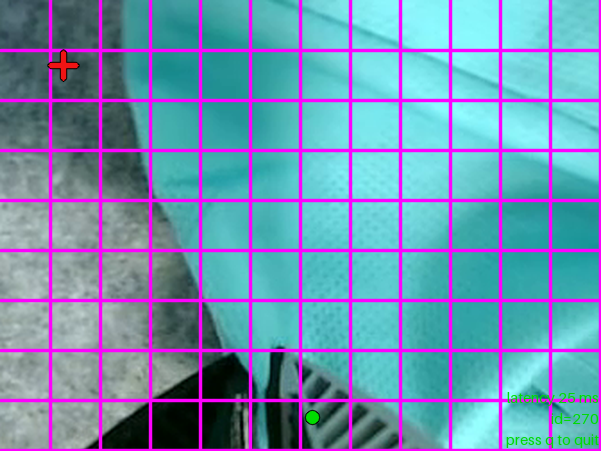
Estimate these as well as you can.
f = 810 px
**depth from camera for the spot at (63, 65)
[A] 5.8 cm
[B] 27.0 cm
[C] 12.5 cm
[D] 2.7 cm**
C

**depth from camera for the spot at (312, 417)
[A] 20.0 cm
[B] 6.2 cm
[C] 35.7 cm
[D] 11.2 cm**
D

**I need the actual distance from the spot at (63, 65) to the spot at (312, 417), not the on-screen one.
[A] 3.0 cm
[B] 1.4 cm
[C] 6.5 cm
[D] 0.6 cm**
C

